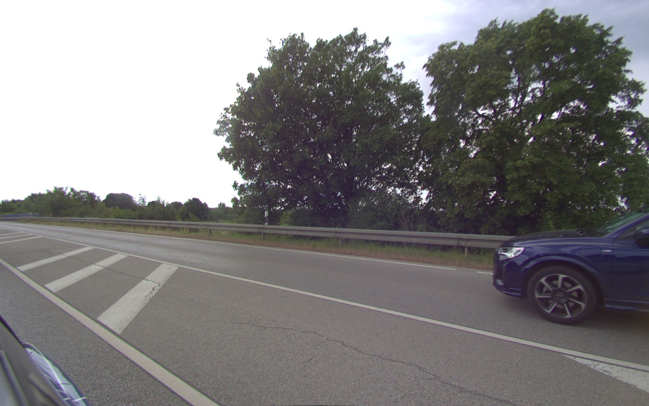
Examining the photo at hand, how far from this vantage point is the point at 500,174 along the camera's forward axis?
11.9 m

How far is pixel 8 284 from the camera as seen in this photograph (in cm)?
672

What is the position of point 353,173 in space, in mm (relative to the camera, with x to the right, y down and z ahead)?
(1492, -1226, 14782)

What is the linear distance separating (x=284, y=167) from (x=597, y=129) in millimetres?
11793

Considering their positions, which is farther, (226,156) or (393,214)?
(226,156)

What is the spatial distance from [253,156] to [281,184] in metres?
2.34

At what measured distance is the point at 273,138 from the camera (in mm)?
13714

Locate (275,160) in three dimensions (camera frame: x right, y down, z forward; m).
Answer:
(-2.05, -1.88, 15.78)

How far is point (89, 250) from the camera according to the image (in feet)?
40.2

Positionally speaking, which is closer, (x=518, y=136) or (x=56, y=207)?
(x=518, y=136)

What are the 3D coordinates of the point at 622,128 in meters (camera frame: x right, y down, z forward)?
(10.86, -2.54, 12.08)

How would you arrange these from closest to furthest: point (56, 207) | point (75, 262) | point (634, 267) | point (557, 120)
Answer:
point (634, 267), point (75, 262), point (557, 120), point (56, 207)

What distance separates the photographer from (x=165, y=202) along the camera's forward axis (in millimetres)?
28772

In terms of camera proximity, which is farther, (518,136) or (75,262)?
(518,136)

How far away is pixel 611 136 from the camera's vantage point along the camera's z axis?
10.9 metres

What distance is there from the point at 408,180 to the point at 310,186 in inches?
203

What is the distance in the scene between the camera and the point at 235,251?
11.3 m

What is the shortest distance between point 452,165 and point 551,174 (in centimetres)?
331

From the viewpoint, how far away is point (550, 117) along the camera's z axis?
1203cm

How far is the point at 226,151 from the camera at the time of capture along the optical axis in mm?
16399

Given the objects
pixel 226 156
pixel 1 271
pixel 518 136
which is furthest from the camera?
pixel 226 156

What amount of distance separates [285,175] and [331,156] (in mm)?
3451

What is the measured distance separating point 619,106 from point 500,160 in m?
3.81
